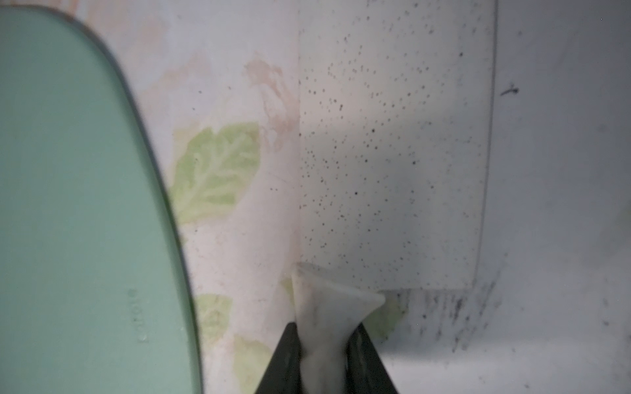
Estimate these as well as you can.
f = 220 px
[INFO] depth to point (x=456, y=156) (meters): 0.082
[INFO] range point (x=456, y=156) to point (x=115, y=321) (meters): 0.160
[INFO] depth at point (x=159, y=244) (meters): 0.094
